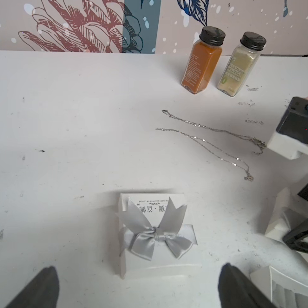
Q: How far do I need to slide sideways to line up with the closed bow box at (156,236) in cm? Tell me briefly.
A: Roughly 1.8 cm to the right for the closed bow box at (156,236).
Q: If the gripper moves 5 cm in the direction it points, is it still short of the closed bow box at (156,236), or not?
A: yes
